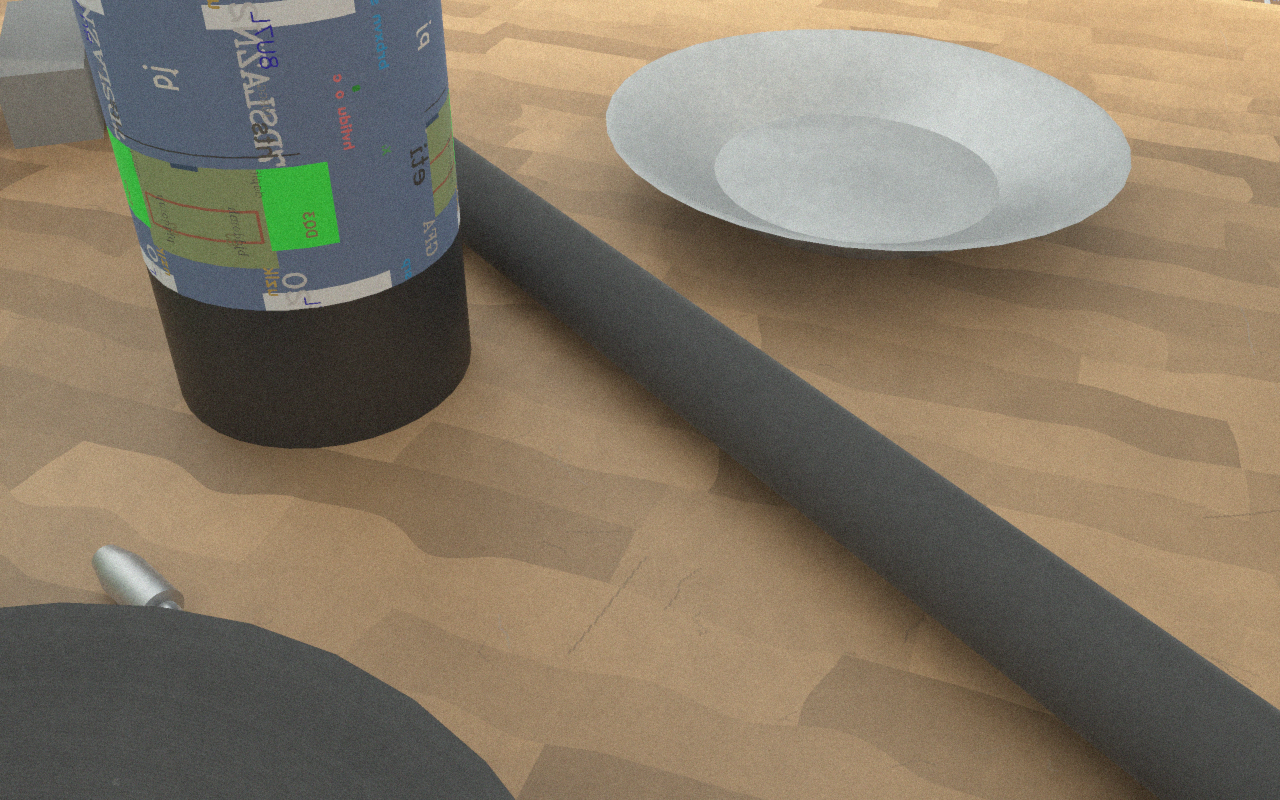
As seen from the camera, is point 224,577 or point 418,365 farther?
point 418,365

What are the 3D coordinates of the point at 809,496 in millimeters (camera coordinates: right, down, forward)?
(36, 21, 252)

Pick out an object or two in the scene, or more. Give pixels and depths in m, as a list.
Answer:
- plug (133, 579): 0.237 m
- plate (868, 142): 0.417 m

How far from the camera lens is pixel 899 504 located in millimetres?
237

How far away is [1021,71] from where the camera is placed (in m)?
0.425

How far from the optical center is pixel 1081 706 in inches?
8.21

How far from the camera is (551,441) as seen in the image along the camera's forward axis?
0.289 m

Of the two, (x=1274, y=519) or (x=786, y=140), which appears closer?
(x=1274, y=519)

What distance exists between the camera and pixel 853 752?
0.716 feet

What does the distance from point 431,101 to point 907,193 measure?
18.5 centimetres

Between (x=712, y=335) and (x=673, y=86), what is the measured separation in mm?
170

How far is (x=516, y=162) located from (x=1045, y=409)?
7.93 inches

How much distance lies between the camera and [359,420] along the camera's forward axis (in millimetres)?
284

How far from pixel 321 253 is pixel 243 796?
114 millimetres

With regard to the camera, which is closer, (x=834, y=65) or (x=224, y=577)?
(x=224, y=577)

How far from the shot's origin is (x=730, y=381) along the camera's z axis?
270mm

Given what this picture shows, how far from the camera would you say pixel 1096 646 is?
208 millimetres

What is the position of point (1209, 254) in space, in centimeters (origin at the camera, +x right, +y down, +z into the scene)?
(17.8, -4.5, 36.6)
